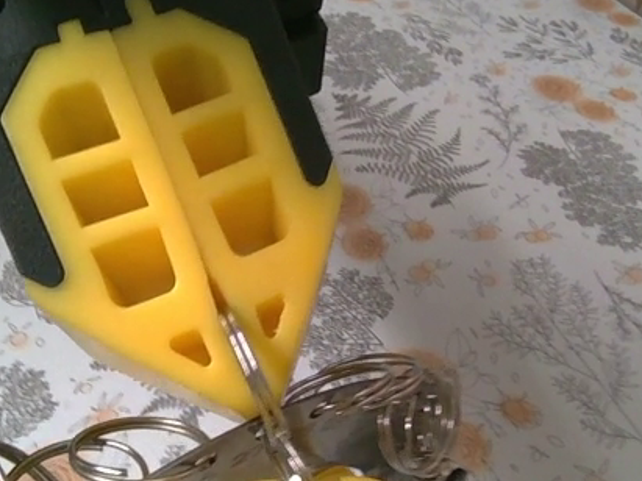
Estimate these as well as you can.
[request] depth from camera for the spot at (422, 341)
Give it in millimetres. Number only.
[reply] 349
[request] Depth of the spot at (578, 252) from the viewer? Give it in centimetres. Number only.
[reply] 40.0
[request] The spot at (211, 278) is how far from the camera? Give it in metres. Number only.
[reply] 0.093
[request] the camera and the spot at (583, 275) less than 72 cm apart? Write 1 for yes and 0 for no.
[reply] 1
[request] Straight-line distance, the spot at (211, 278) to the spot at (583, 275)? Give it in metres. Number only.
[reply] 0.344
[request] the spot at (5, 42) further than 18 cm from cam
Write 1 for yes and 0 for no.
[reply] 0
